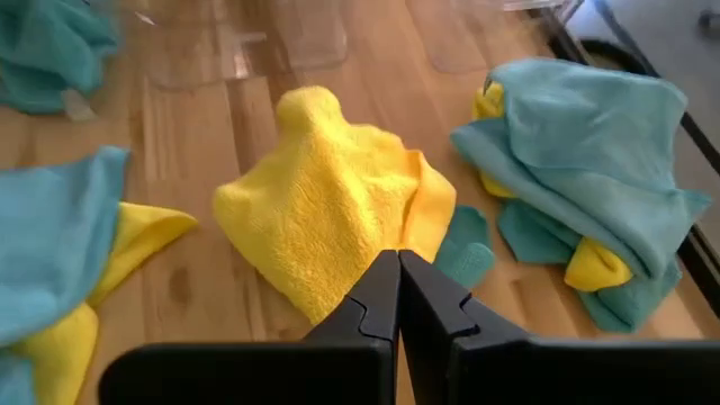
(1) To end up at the teal microfiber towel near 59,33, should the yellow towel near 343,197 be nudged left or right?
Solution: Left.
(2) In the image, should the yellow towel near 343,197 move up or down to reach the teal microfiber towel near 59,33?
Solution: Up.
(3) Would the fingertips go beyond being level with the yellow towel near 343,197 if the gripper moved 7 cm the way it points?
Solution: No.
(4) Moving forward 50 cm, would the gripper's fingertips go farther than the teal microfiber towel near 59,33?
Solution: Yes.
